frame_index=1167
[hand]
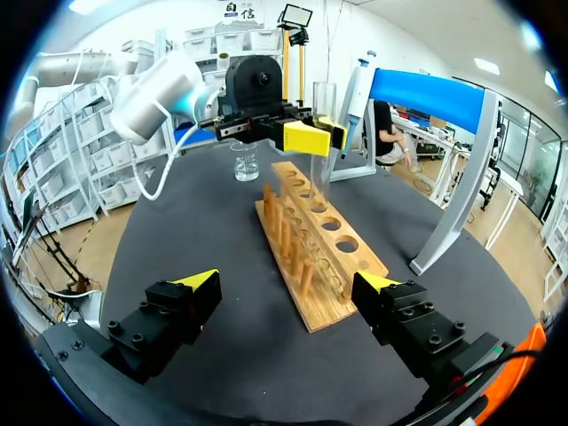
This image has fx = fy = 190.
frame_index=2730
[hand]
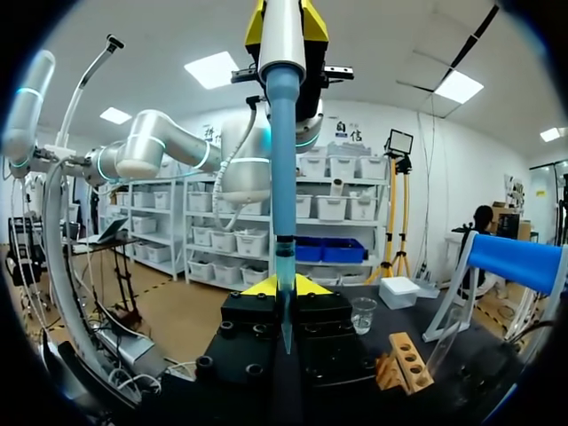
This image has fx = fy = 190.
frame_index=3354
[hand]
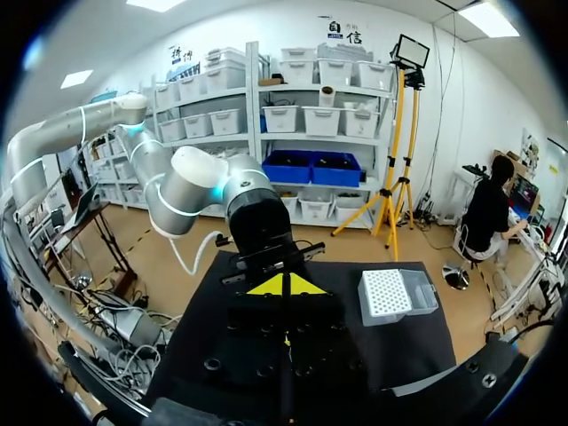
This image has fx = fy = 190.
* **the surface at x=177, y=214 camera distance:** 28.5 cm
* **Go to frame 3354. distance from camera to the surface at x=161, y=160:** 33.2 cm
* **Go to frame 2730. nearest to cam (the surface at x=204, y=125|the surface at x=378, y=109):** the surface at x=378, y=109
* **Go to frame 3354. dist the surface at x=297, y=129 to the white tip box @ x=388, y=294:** 153.5 cm
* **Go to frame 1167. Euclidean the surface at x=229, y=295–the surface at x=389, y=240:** 25.4 cm
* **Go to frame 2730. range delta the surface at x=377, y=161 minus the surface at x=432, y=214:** -37.0 cm
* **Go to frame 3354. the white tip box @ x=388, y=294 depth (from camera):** 34.8 cm
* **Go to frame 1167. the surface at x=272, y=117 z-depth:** 19.2 cm
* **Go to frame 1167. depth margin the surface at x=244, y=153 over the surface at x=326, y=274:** 17.7 cm
